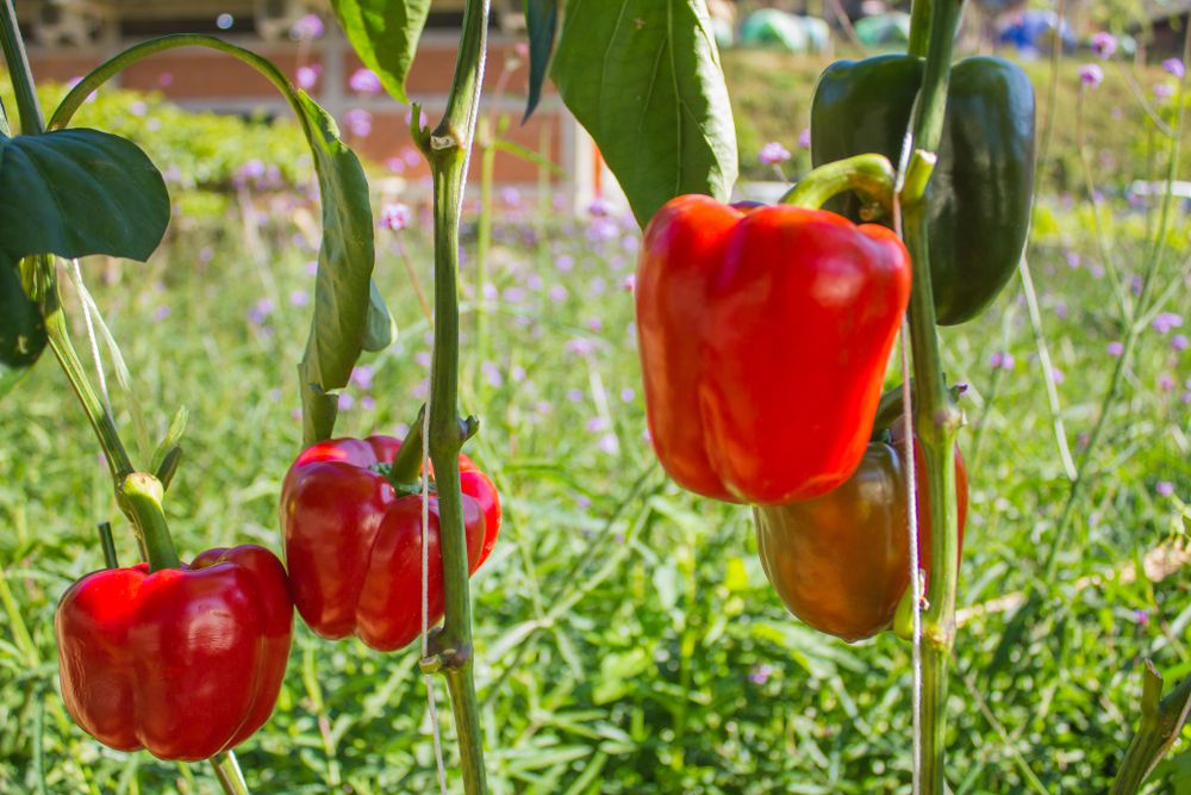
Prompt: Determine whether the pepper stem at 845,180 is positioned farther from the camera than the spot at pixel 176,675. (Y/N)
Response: N

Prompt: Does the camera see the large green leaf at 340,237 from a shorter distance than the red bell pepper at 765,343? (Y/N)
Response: N

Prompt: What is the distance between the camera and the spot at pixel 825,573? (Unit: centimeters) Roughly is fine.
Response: 64 cm

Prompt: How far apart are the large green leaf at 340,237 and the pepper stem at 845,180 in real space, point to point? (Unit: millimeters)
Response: 193 mm

